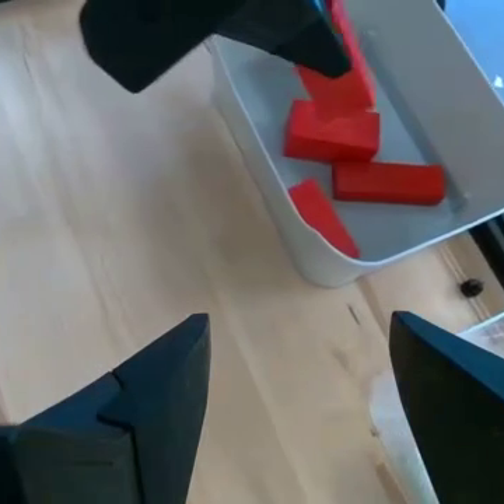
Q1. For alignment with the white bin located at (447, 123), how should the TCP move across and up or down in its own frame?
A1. Right 114 millimetres; up 29 millimetres.

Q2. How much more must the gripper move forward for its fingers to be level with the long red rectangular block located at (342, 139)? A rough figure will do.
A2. 212 millimetres.

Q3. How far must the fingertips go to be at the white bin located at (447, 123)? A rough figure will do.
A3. 250 millimetres.

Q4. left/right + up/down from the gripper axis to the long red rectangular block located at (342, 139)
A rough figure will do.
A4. Right 42 millimetres; up 20 millimetres.

